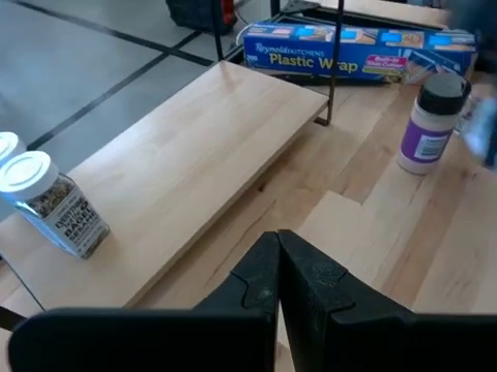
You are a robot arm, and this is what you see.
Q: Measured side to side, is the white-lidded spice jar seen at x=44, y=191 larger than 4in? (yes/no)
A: No.
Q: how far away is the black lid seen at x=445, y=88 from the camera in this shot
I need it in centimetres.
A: 33.4cm.
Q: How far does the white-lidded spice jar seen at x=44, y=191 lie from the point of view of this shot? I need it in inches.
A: 10.4in.
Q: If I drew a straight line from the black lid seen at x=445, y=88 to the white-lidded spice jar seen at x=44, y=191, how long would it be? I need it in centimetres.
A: 38.2cm.
